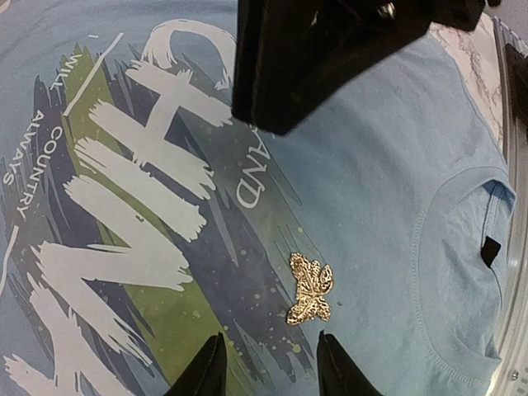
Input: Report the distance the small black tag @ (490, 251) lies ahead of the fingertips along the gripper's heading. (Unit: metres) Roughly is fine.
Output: 0.07
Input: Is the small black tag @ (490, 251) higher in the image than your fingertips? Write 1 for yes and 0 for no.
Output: 1
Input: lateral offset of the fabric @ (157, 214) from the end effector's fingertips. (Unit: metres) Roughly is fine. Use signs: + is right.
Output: -0.07
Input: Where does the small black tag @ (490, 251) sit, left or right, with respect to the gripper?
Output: right
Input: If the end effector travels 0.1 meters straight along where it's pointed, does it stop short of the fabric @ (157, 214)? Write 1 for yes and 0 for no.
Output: 0
